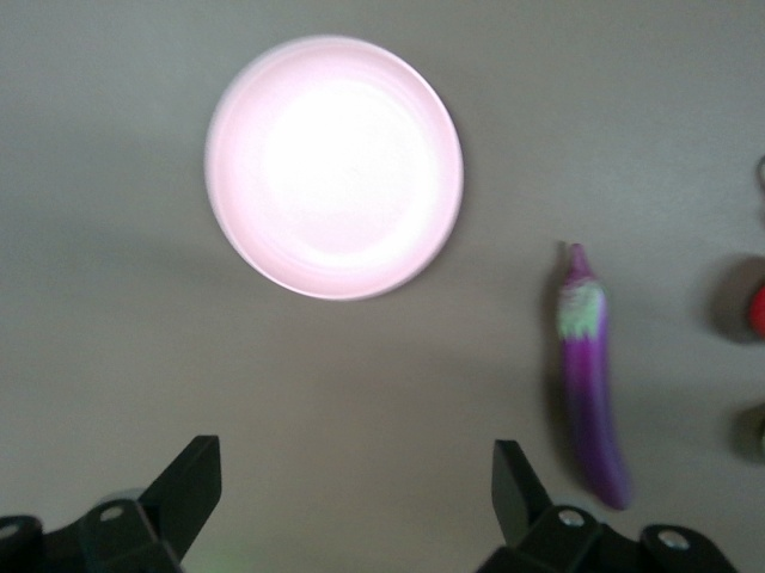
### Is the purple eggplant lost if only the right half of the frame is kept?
no

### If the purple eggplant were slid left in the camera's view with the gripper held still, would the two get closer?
yes

